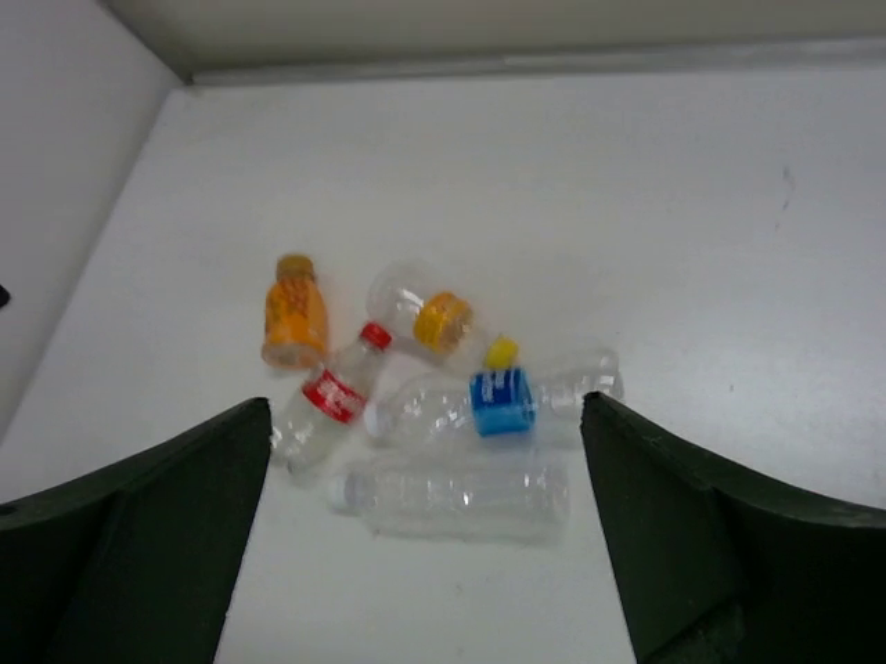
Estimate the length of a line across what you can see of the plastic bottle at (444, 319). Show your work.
Actual span ~ 5.5 cm
Opposite edges: (426, 348), (460, 297)
Apparent span = sqrt((460 - 426)**2 + (348 - 297)**2) = 61 px
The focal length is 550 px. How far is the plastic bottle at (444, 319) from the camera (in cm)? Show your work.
Distance from the camera = focal length * actual span / apparent span = 550 * 5.5 / 61 = 49.6 cm
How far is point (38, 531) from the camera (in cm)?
6.5
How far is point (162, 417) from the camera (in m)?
0.62
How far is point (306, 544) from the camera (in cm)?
51.0
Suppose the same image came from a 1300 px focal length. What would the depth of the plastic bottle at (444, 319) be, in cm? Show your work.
Distance from the camera = focal length * actual span / apparent span = 1300 * 5.5 / 61 = 117.2 cm
